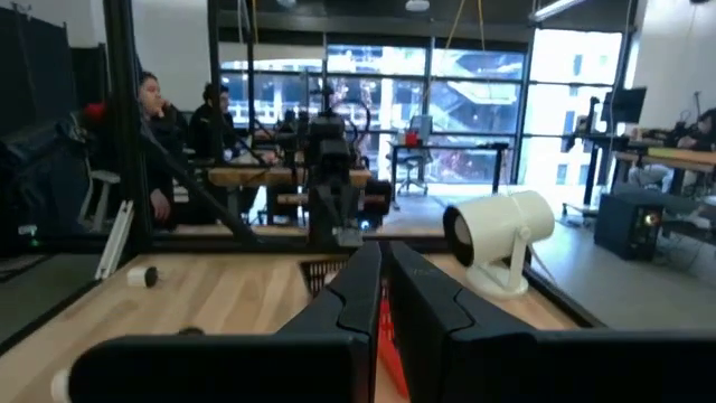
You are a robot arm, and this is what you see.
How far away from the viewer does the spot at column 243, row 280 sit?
0.62 meters
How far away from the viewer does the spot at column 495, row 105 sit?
4.23 meters
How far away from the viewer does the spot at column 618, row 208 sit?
2.93 meters
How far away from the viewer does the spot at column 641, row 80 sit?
3.91 meters
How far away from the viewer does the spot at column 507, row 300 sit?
0.57 meters
